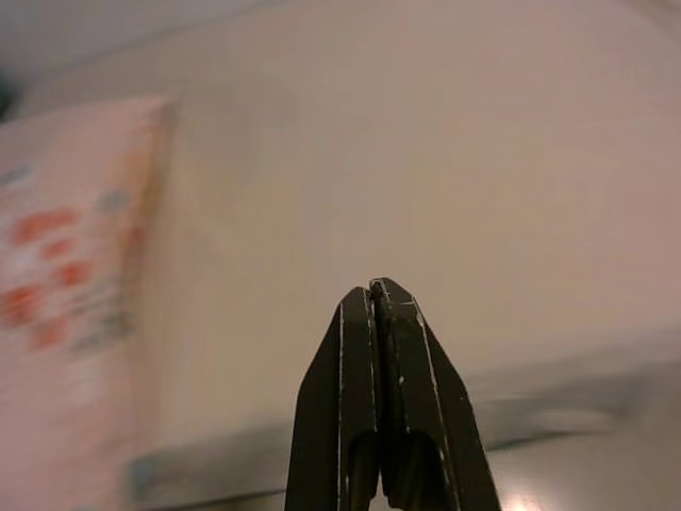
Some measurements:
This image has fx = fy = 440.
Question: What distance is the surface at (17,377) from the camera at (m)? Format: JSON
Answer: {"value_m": 0.386}

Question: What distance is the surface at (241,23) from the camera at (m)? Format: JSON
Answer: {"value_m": 0.832}

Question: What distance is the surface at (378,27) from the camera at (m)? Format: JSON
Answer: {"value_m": 0.761}

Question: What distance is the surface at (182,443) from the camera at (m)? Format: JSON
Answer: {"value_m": 0.422}

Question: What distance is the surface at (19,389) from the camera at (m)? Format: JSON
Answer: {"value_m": 0.383}

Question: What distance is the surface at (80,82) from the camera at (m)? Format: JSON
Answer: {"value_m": 0.834}

